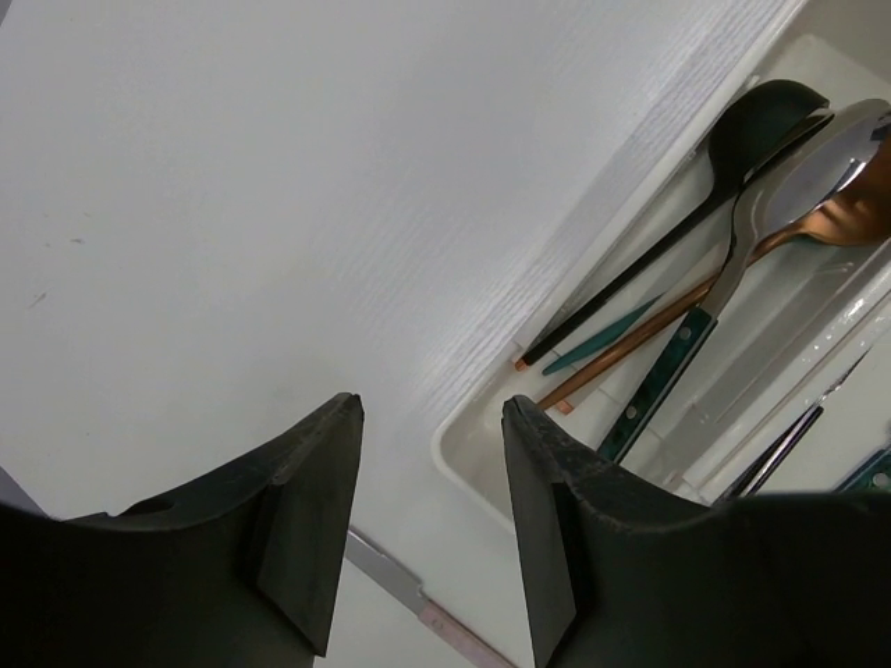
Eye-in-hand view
Operator: Is the teal handle located at (698, 326) still farther away than 200 mm along the line the tool tip is pointing? True or false?
Robot: False
Operator: Sideways adjustment for the teal handle located at (698, 326)? Tell me briefly.
Robot: From here, 116 mm to the right.
Operator: From where this photo was taken, how far away is the black spoon located at (756, 124)? Tell me briefly.
Robot: About 219 mm.
Operator: Does aligning the hand with the black spoon located at (756, 124) involve moving right? True or false?
Robot: True
